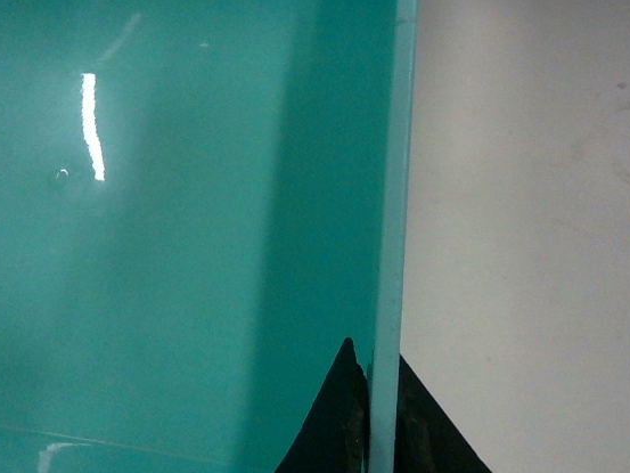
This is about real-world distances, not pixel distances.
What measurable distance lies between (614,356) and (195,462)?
0.666 ft

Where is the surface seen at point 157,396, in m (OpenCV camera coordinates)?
(-0.060, 0.061, 0.174)

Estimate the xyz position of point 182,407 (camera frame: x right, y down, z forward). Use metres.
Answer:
(-0.049, 0.064, 0.171)

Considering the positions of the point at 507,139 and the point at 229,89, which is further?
the point at 507,139

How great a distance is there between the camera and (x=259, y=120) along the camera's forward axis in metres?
0.190

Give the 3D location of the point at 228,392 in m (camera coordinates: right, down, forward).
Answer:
(-0.032, 0.058, 0.169)

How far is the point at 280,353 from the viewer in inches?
6.62

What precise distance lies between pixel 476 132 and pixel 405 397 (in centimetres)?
22.6

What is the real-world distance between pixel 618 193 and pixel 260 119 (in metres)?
0.204

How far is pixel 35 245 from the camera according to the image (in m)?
0.199

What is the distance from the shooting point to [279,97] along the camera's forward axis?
0.190 metres

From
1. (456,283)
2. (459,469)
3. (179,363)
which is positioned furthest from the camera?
(456,283)

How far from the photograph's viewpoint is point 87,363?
182 mm

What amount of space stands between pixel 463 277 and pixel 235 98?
14.5 centimetres

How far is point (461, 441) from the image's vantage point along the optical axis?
69 mm

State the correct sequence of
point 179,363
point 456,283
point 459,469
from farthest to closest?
point 456,283
point 179,363
point 459,469

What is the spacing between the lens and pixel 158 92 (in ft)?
0.660

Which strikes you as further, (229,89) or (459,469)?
(229,89)

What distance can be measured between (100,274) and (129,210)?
0.029m

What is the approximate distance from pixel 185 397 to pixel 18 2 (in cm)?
20.3

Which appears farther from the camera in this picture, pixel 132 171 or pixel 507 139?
pixel 507 139

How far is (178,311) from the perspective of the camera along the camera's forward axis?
180 mm

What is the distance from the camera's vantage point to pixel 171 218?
19.0 centimetres
